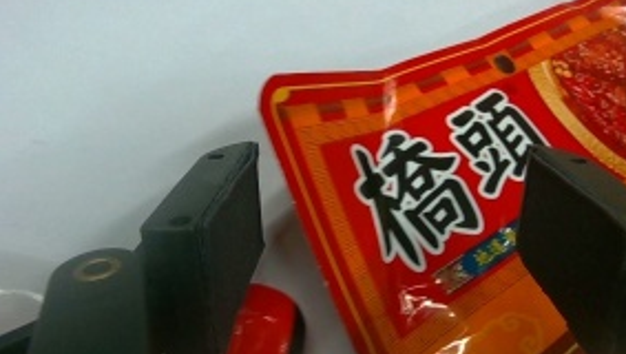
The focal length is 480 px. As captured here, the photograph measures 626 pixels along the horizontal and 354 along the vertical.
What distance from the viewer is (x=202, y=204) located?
3.07 inches

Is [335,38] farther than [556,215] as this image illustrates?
Yes

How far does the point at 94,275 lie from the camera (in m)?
0.07

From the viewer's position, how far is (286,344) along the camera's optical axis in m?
0.10

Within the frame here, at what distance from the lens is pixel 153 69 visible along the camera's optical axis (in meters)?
0.13

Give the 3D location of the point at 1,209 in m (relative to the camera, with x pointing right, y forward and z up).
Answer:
(-0.067, 0.110, -0.007)

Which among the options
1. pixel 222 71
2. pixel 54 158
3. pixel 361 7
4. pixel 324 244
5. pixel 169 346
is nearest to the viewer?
pixel 169 346

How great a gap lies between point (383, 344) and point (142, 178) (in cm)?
6.8

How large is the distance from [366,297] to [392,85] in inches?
2.39

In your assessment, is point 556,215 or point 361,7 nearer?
point 556,215

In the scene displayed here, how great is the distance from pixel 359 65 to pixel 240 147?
0.208 ft

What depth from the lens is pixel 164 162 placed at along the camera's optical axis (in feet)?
0.40

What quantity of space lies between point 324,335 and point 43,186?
0.234 feet

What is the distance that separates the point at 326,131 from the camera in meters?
0.11

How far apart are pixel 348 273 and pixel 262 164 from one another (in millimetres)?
41

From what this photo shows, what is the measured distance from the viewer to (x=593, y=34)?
16.3 cm

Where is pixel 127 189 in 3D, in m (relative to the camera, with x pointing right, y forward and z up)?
(-0.043, 0.117, -0.003)

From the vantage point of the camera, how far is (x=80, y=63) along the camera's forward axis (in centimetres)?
13.2

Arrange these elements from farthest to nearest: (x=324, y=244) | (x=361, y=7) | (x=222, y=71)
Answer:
(x=361, y=7), (x=222, y=71), (x=324, y=244)

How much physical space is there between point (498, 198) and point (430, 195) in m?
0.02

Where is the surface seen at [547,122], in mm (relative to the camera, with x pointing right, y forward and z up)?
(71, 139, 16)

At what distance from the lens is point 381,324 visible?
0.325 feet

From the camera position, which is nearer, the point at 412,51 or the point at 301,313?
the point at 301,313
